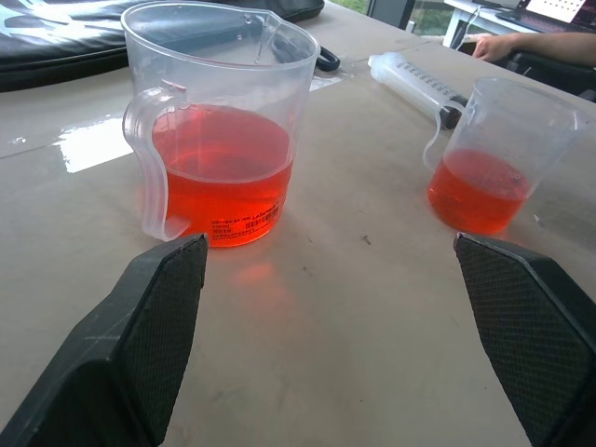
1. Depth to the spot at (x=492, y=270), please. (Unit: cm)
Approx. 8.5 centimeters
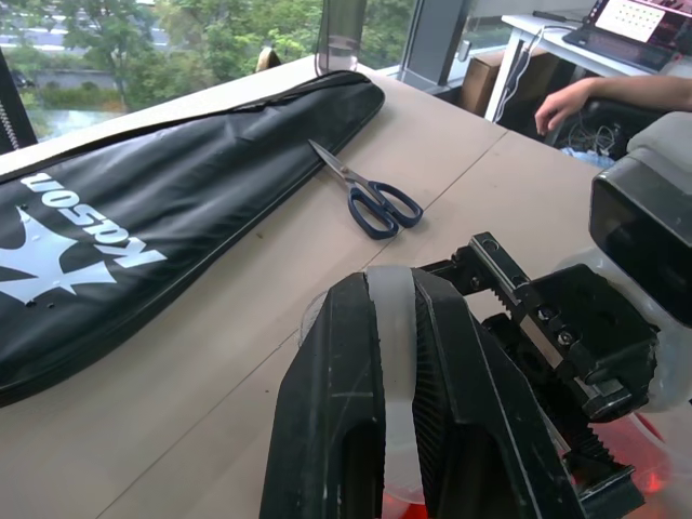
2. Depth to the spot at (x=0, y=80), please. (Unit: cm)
Approx. 53.6 centimeters
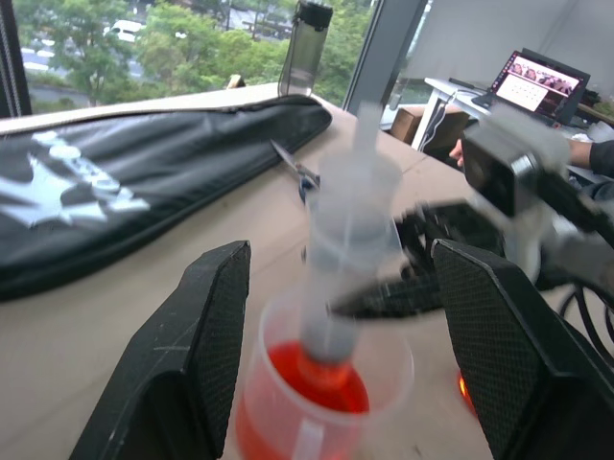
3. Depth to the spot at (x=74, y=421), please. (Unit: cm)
Approx. 21.7 centimeters
